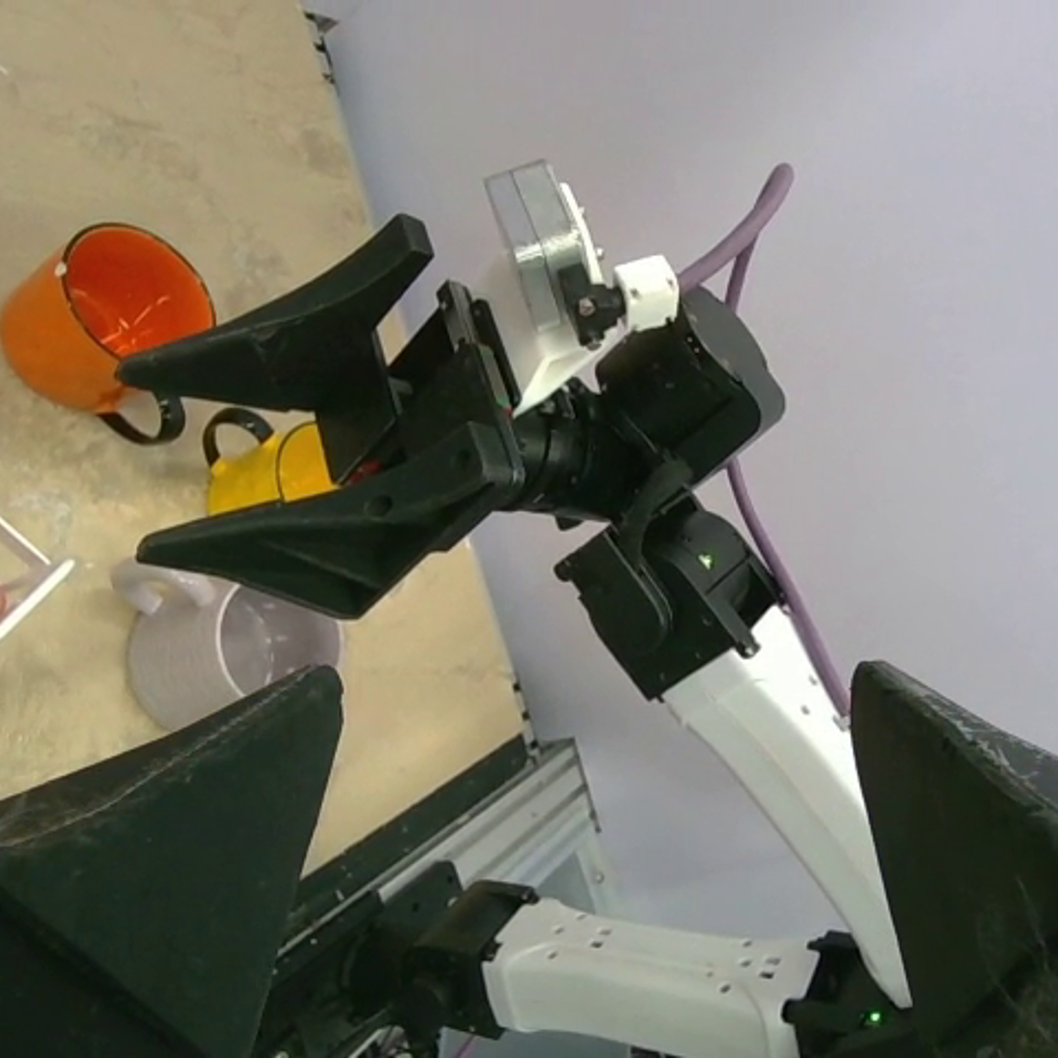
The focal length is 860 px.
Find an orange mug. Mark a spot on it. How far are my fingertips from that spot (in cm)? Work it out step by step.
Where the fingertips would meet: pixel (593, 680), depth ~ 14.8 cm
Orange mug: pixel (117, 292), depth ~ 52.2 cm
Forward = object depth - fingertip depth = 52.2 - 14.8 = 37.4 cm
Right of the fingertips ~ -31.4 cm
Down from the fingertips ~ -17.5 cm
Straight-line distance = sqrt(forward**2 + right**2 + down**2) = sqrt(37.4**2 + (-31.4)**2 + (-17.5)**2) = 51.9 cm
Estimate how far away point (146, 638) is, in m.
0.51
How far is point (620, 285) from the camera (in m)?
0.28
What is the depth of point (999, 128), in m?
0.58
